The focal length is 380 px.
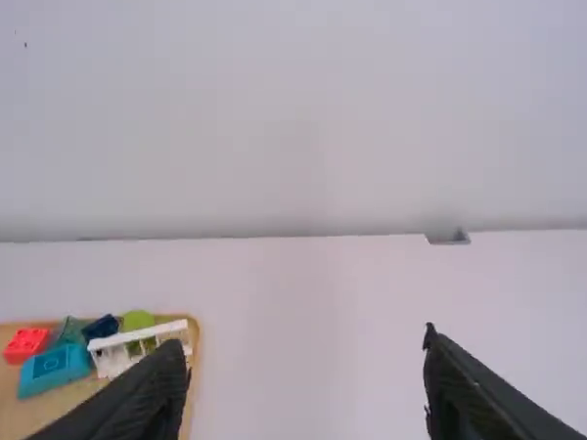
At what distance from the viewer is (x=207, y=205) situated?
602mm

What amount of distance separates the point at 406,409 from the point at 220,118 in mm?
418

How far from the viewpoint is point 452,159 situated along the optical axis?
56.9 cm

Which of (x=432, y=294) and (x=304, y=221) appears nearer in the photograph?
(x=432, y=294)

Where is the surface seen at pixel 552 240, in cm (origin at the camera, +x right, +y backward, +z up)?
(41.1, -59.1, -3.2)

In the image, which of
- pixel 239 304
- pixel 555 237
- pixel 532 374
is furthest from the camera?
pixel 555 237

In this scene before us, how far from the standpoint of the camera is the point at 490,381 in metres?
0.068

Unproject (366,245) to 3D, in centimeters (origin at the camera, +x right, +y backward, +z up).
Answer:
(11.2, -58.5, -4.0)

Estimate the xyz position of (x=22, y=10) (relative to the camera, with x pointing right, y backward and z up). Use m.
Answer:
(-0.317, -0.450, 0.245)

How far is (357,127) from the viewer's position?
21.19 inches

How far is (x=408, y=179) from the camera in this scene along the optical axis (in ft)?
1.919

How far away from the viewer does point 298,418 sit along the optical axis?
0.365 m

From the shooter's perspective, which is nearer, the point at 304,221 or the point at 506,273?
the point at 506,273

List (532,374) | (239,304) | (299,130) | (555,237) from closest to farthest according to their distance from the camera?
(532,374) → (239,304) → (299,130) → (555,237)

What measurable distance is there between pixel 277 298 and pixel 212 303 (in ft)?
0.270

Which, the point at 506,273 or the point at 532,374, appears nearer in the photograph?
the point at 532,374

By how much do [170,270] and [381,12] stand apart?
437 mm

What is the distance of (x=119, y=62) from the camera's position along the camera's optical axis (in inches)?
19.02

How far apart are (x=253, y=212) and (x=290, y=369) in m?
0.271

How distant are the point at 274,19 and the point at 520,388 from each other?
1.628 ft

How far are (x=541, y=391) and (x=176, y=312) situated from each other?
1.362ft

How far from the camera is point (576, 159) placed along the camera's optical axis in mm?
573

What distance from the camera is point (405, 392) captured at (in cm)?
38.4
